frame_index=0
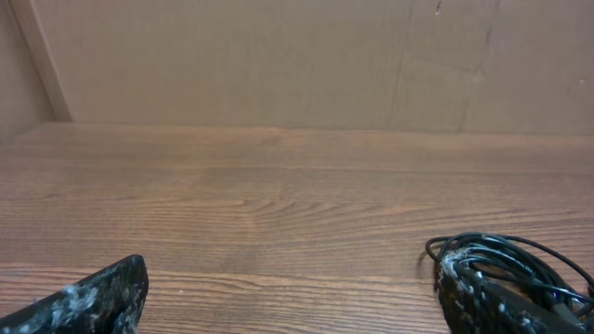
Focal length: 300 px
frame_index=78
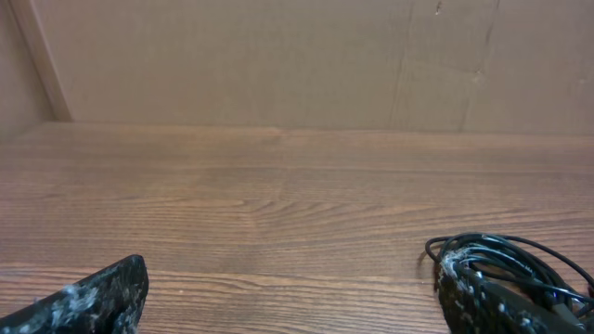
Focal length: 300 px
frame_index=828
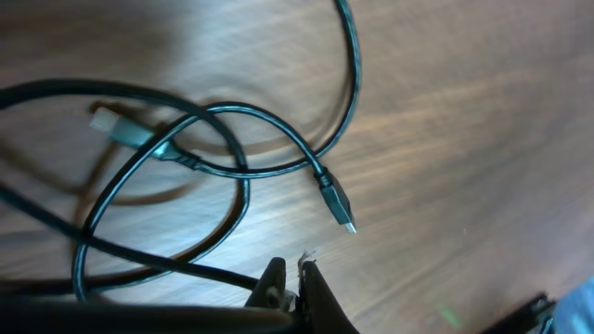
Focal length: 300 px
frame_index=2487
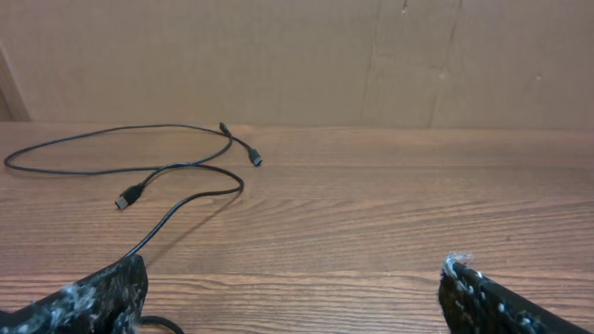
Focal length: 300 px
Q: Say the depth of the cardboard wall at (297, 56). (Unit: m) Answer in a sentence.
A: Seen from the camera, the cardboard wall at (297, 56) lies at a depth of 0.555 m.
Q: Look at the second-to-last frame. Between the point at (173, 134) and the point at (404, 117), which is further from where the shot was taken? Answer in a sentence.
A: Between the point at (404, 117) and the point at (173, 134), the greater distance from the camera belongs to the point at (404, 117).
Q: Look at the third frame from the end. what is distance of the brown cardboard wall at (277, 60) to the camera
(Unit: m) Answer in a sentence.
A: The distance between the camera and the brown cardboard wall at (277, 60) comes out to 0.558 m.
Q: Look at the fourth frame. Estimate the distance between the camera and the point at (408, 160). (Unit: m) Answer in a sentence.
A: The point at (408, 160) lies at roughly 0.506 m from the camera.
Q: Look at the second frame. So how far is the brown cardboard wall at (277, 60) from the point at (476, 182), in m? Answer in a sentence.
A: The brown cardboard wall at (277, 60) and the point at (476, 182) sit about 0.392 m from each other.
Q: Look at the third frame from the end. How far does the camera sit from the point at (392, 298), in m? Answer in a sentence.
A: The z-distance from the camera to the point at (392, 298) is 0.278 m.
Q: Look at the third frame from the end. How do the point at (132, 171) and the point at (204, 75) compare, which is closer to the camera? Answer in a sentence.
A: Comparing the point at (132, 171) with the point at (204, 75), the nearer to the camera is the point at (132, 171).
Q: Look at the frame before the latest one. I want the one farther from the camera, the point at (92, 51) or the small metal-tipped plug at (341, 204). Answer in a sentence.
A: Comparing the point at (92, 51) with the small metal-tipped plug at (341, 204), the object at greater depth is the small metal-tipped plug at (341, 204).
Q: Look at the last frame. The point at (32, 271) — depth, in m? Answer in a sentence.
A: The distance between the lens and the point at (32, 271) is 0.290 m.
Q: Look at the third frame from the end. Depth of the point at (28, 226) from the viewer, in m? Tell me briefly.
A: The point at (28, 226) sits 0.356 m from the camera.
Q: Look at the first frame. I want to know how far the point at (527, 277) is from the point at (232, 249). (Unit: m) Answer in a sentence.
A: The straight-line distance between the point at (527, 277) and the point at (232, 249) is 0.292 m.
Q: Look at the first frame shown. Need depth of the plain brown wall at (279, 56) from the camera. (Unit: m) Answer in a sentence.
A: The plain brown wall at (279, 56) appears at a camera distance of 0.555 m.
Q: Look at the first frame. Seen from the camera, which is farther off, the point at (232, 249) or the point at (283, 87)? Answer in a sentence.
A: Out of the point at (232, 249) and the point at (283, 87), the one further from the camera is the point at (283, 87).
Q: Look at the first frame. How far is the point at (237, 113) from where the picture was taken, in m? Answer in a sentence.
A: From the lens, the point at (237, 113) is about 0.612 m away.
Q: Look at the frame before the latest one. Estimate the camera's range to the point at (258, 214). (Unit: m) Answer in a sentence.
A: From the look of it, the point at (258, 214) is 0.170 m from the camera.
